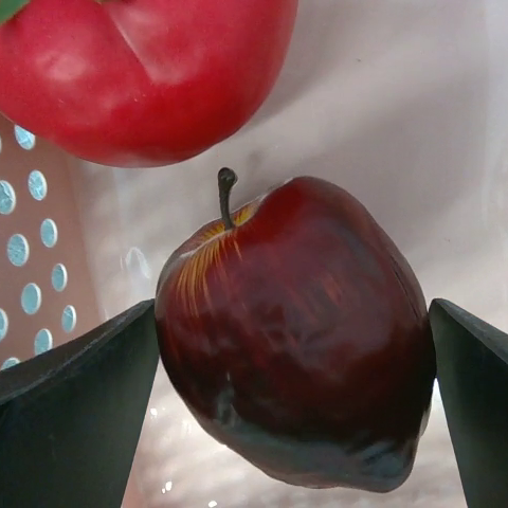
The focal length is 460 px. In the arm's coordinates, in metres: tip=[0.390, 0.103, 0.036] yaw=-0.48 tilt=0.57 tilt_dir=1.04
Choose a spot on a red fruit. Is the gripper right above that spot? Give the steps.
Red fruit: at (294, 327)
Going straight down, the gripper lands at: (294, 312)
Offset right in the picture ≈ -0.001 m
Offset up in the picture ≈ 0.014 m (as if seen from straight overhead; perspective puts the point's pixel below the landing spot)
Picture right, in the arm's axes = (cos(yaw), sin(yaw)) = (cos(-0.48), sin(-0.48)) = (0.887, -0.462)
Picture up, in the arm's axes = (-sin(yaw), cos(yaw)) = (0.462, 0.887)
Move = offset right * picture right + offset up * picture up = -0.001 * (0.887, -0.462) + 0.014 * (0.462, 0.887) = (0.006, 0.013) m
Target = tip + move = (0.390, 0.103) + (0.006, 0.013) = (0.396, 0.116) m
Distance to move = sqrt(0.006^2 + 0.013^2) = 0.014 m
Lined up (within 0.02 m)? 0.014 < 0.02, so yes
